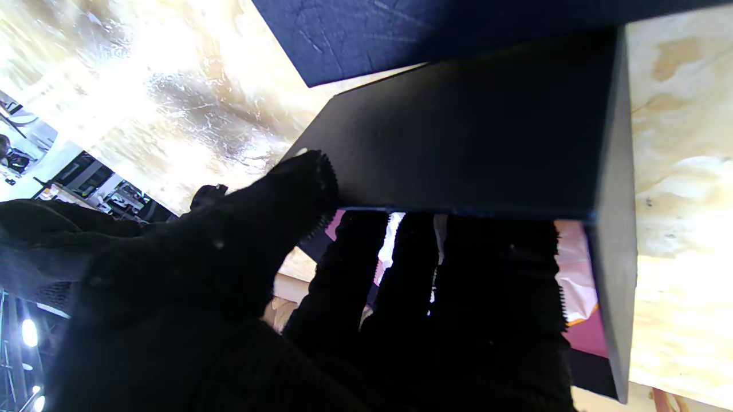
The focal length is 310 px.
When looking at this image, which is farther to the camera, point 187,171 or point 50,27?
point 187,171

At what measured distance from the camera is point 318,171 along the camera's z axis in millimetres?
93

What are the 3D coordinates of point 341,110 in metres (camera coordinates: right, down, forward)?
(-0.011, -0.050, 0.155)

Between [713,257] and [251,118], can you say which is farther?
[251,118]

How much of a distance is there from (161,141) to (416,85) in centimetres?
34.8

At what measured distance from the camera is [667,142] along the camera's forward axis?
0.112 metres

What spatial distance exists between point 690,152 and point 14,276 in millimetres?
330

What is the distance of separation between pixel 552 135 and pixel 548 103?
0.038 ft

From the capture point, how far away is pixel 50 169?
2414 mm

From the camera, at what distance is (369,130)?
12.7cm

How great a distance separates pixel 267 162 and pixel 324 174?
0.195 metres

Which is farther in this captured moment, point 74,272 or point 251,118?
point 251,118

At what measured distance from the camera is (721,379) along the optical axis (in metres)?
0.221

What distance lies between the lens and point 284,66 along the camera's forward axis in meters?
0.171

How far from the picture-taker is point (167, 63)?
22.3cm

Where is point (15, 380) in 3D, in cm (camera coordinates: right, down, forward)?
(-390.4, 190.5, 341.3)

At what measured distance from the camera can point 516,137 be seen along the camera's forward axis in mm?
82

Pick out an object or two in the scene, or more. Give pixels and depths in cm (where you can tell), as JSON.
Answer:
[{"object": "bag", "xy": [572, 269]}, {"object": "box", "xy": [469, 143], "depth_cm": 9.0}, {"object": "lid", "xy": [429, 28], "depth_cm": 9.3}]
